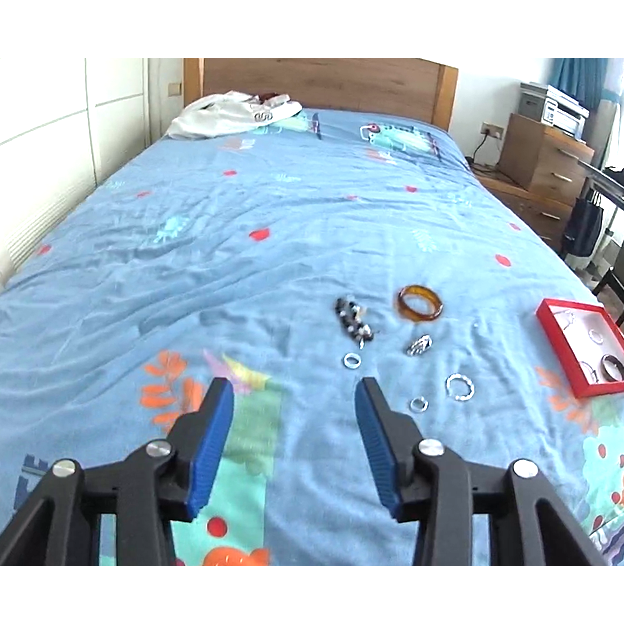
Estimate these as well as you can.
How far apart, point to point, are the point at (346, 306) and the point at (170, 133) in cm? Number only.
126.1
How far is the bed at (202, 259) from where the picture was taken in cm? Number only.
53.5
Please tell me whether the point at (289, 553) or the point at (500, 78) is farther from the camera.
point at (500, 78)
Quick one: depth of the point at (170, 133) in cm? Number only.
121.7
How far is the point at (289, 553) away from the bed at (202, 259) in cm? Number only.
45.6
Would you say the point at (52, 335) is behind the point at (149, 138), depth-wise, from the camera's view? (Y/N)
N
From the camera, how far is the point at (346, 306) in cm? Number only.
48.5
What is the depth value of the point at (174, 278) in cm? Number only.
49.4
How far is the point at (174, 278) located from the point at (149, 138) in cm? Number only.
179.4
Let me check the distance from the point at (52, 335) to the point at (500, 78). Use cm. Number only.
241.7
